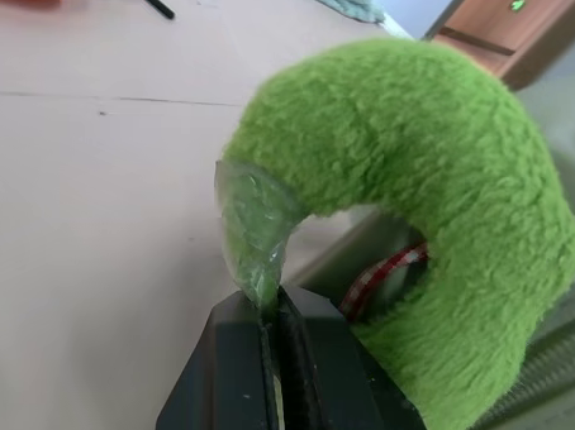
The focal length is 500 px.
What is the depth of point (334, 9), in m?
0.643
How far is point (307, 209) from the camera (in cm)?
8.1
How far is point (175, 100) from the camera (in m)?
0.300
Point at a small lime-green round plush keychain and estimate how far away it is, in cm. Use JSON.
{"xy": [424, 201], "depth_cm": 7.7}
